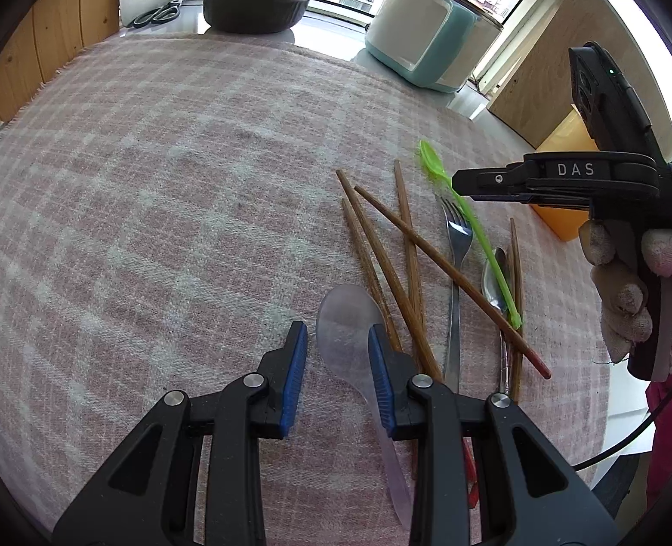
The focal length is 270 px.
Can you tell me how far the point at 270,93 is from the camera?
0.184 metres

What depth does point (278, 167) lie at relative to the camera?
15.8cm

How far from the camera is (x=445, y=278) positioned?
0.168 meters

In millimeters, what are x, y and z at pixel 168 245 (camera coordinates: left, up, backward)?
(88, 14, -119)

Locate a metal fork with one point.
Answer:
(457, 232)

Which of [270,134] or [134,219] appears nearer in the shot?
[134,219]

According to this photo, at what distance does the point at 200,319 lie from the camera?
114 millimetres

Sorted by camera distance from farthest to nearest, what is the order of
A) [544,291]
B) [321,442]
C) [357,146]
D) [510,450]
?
[544,291], [357,146], [321,442], [510,450]

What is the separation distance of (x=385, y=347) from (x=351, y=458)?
69 mm

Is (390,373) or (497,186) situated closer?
(390,373)

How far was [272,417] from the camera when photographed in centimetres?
6.5

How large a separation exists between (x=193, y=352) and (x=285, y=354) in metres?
0.052

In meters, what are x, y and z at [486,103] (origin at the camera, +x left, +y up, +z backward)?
(-0.297, 0.330, -0.378)

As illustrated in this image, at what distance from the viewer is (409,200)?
18.3 centimetres

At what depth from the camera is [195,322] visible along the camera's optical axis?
0.112 metres

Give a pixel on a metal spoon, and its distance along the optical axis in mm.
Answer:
[494, 280], 173 mm

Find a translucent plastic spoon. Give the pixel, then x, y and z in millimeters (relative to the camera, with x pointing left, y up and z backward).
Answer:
(347, 323), at (-6, -26, -137)

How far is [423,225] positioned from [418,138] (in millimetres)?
104

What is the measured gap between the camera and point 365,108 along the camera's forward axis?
21.3 cm

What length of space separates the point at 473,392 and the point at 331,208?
0.151 metres
